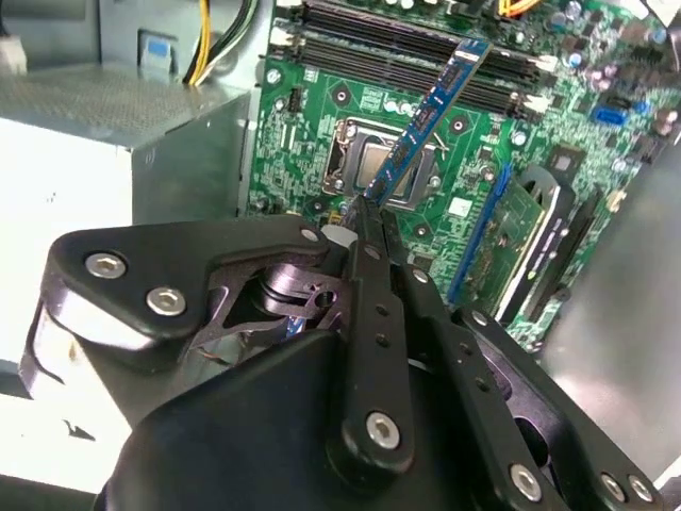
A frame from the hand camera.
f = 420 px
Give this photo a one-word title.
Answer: Assembly
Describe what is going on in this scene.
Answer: A black gripper is holding a narrow blue circuit board inside an open computer case. Behind it is a green board with a processor socket, long dark slots and various small components. A metal box sits on the left, with some cables above it.
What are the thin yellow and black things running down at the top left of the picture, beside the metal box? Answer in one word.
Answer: Wires
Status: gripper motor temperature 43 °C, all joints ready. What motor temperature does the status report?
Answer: 43 °C
What's the depth of the spot at pixel (136,366) in this frame, in m? No need to be exact.
Answer: 0.07 m
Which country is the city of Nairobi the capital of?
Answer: Nairobi is the capital of Kenya.
